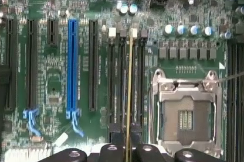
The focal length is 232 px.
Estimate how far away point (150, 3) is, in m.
0.235
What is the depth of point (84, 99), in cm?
23.5
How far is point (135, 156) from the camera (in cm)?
10.9
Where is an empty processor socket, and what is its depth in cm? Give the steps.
Position in the image: (185, 113)
Opposite edges: (157, 111), (221, 113)
Apparent span = sqrt((221 - 157)^2 + (113 - 111)^2) = 64 px
Real span: about 6.8 cm
Distance from the camera = focal length * real span / apparent span = 232 * 6.8 / 64 = 24.6 cm
